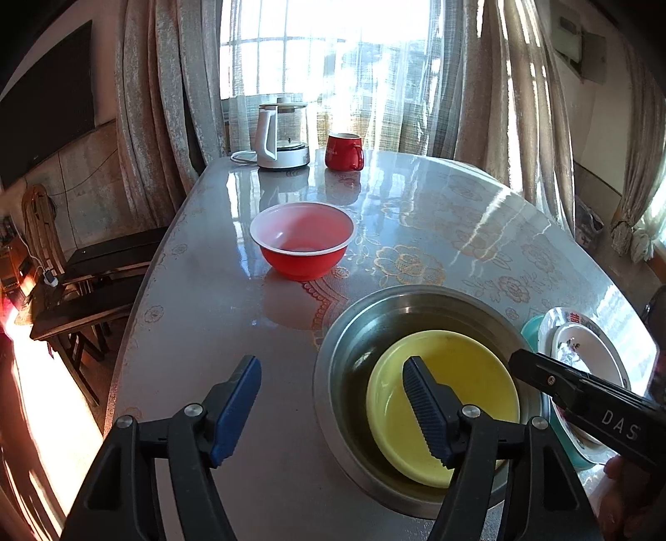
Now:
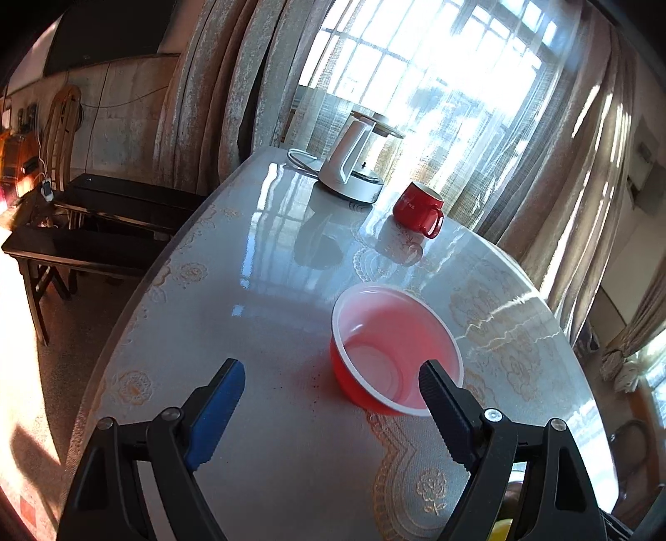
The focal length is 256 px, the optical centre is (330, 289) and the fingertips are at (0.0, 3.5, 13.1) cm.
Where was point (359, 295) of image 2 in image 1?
[271, 215]
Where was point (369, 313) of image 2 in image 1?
[289, 225]
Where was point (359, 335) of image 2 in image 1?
[288, 241]
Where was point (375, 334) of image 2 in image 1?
[303, 239]
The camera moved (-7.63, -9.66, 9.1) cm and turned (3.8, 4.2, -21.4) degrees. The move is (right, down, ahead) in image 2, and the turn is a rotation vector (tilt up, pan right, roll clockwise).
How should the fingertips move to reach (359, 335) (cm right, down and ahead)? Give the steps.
Match in image 1: (288, 241)
Lens distortion: small
Without the rotation = (288, 241) rotated by (-3.8, -4.2, 21.4) degrees = (287, 242)
Disparity in y = 242 - 335 = -93 px
Pixels from centre = 242 - 289 = -47 px
Depth = (focal length * move down - pixels from centre * move ahead) / disparity = (256 * (-9.66) - (-47) * 9.1) / (-93) = (-2472.96 - (-427.7)) / (-93) = -2045.26 / (-93) = 22.0 cm
Right of the camera = (x - centre x) * depth / focal length = (359 - 330) * 22.0 / 256 = 2.5 cm
Down from the camera = (y - centre y) * depth / focal length = (335 - 289) * 22.0 / 256 = 4.0 cm
From the fingertips = (right, down, depth) - fingertips = (2.5, 4.0, 22.0) - (0.0, 3.5, 13.1) = (2.5, 0.5, 8.9) cm
Would closing now pinch that exact spot? no
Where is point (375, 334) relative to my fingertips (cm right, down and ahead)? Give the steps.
Match in image 1: (303, 239)
Lens distortion: small
Without the rotation = (303, 239) rotated by (-3.8, -4.2, 21.4) degrees = (302, 246)
Disparity in y = 246 - 334 = -88 px
Pixels from centre = 246 - 289 = -43 px
Depth = (focal length * move down - pixels from centre * move ahead) / disparity = (256 * (-9.66) - (-43) * 9.1) / (-88) = (-2472.96 - (-391.3)) / (-88) = -2081.66 / (-88) = 23.7 cm
Right of the camera ~ 4.3 cm
Down from the camera ~ 4.2 cm
From the fingertips = (right, down, depth) - fingertips = (4.3, 4.2, 23.7) - (0.0, 3.5, 13.1) = (4.3, 0.7, 10.6) cm
Would closing now pinch that exact spot? no
